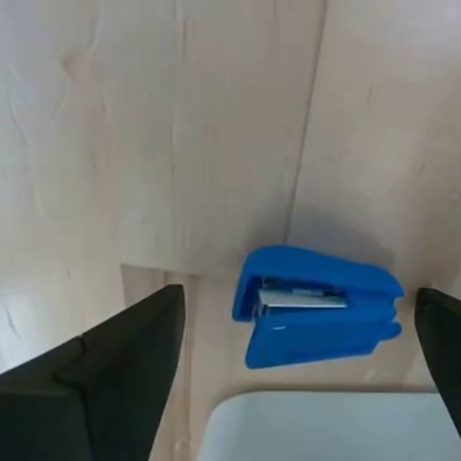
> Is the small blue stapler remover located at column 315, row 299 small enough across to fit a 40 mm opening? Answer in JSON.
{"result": true}
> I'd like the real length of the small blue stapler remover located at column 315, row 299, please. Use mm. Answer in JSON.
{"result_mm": 39}
